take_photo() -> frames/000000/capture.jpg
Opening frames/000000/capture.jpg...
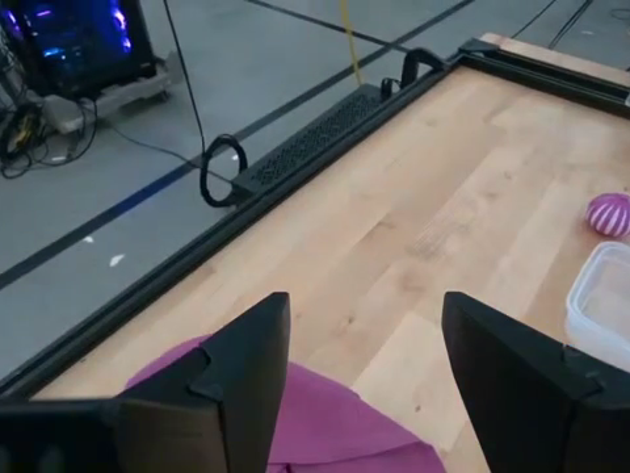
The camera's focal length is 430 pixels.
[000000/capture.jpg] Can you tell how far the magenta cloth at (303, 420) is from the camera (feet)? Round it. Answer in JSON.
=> {"answer_ft": 1}
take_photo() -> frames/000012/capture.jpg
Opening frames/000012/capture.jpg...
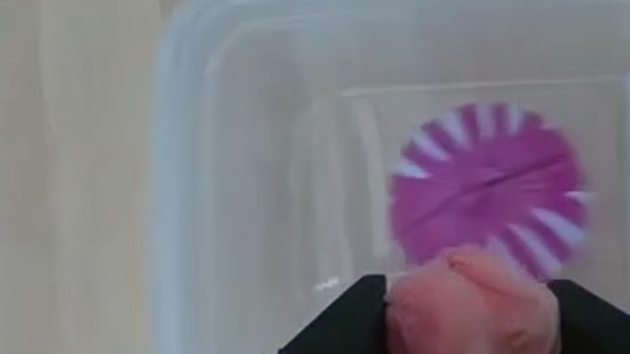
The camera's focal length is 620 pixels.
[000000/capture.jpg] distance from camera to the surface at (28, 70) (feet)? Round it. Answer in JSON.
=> {"answer_ft": 6}
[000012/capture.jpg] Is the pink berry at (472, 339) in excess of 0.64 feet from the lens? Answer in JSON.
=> {"answer": false}
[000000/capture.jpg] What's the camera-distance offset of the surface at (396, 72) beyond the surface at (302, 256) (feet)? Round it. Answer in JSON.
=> {"answer_ft": 7}
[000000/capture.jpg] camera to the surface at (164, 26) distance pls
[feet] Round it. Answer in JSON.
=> {"answer_ft": 9}
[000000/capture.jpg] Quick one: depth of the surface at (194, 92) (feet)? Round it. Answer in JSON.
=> {"answer_ft": 8}
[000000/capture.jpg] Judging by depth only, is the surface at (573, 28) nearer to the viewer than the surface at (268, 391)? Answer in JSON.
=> {"answer": false}
